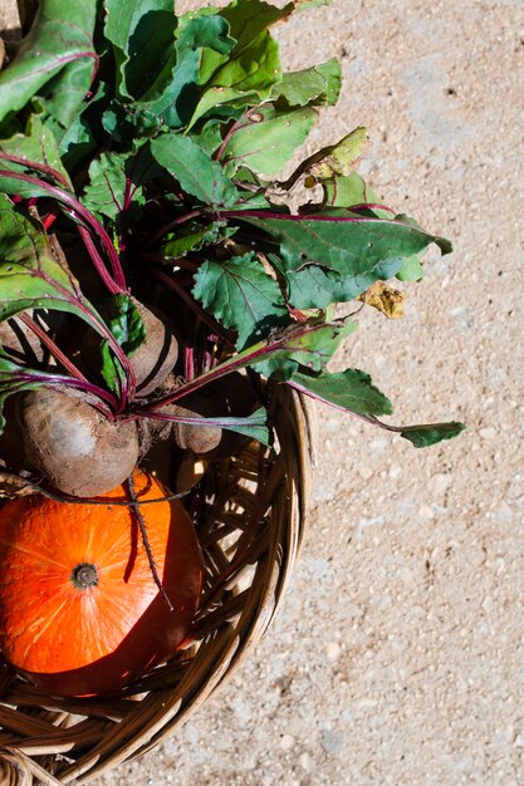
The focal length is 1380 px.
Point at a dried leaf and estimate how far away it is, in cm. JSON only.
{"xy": [337, 157], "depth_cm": 101.7}
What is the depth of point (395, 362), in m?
1.28
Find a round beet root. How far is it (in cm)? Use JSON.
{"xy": [77, 443], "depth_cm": 95.7}
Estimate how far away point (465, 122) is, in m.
1.33
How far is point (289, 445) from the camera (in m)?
1.03
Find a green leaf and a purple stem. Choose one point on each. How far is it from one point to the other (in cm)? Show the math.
Green leaf: pixel (338, 251), depth ≈ 94.7 cm
Purple stem: pixel (231, 366), depth ≈ 95.9 cm
Difference across the image ≈ 10.7 cm
Depth difference = 95.9 - 94.7 = 1.2 cm
Total distance = √(difference across the image² + depth difference²) = √(10.7² + 1.2²) = 10.8 cm
